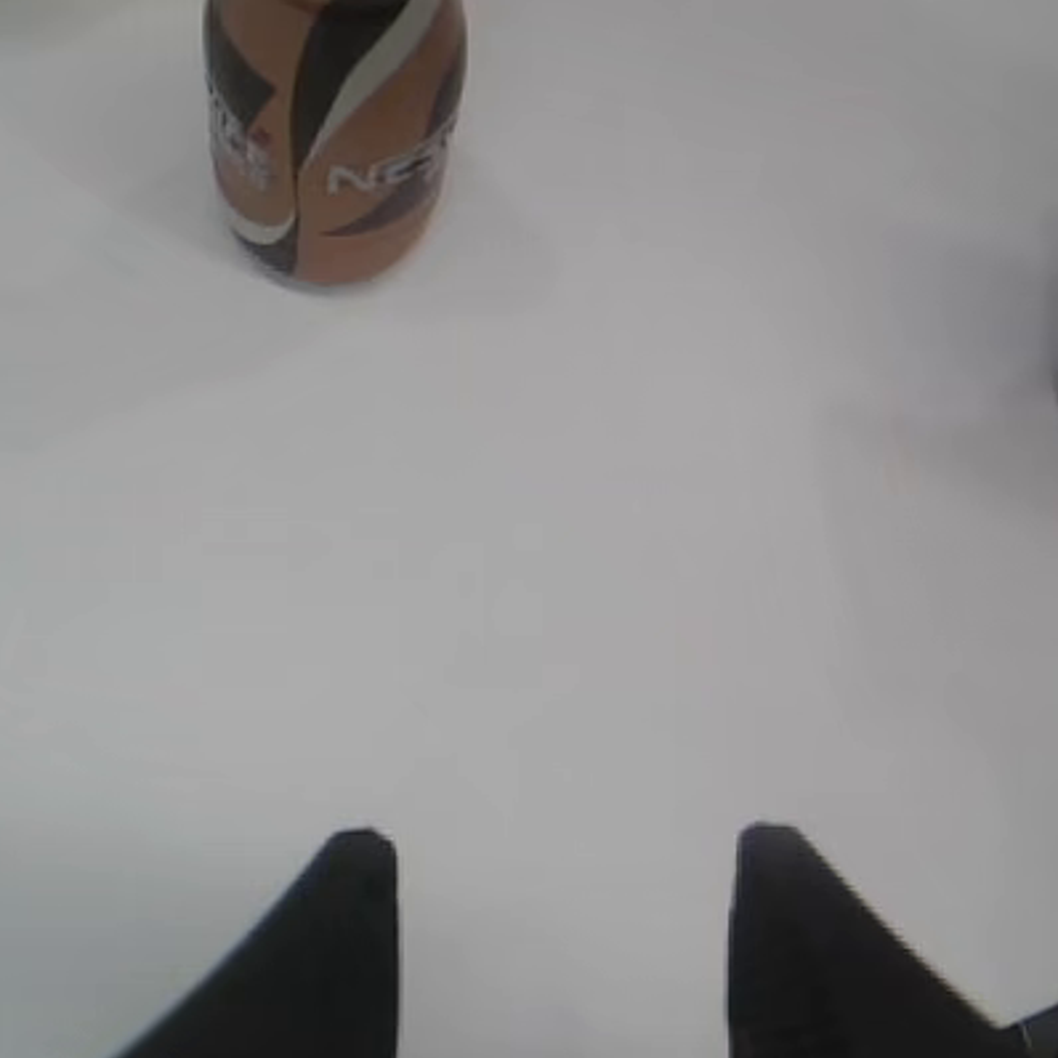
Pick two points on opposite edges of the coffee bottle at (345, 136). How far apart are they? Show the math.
Real size ≈ 5.5 cm
Endpoints: (208, 136), (450, 136)
Size in pixels = 450 - 208 = 242 px
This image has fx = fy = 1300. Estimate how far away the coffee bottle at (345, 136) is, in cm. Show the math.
Depth = focal length * real size / size in pixels = 1300 * 5.5 / 242 = 29.5 cm
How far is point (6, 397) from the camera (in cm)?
32.7
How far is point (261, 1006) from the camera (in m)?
0.087
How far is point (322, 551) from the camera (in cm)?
33.5
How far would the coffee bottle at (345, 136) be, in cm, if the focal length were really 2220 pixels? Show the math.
Depth = focal length * real size / size in pixels = 2220 * 5.5 / 242 = 50.5 cm
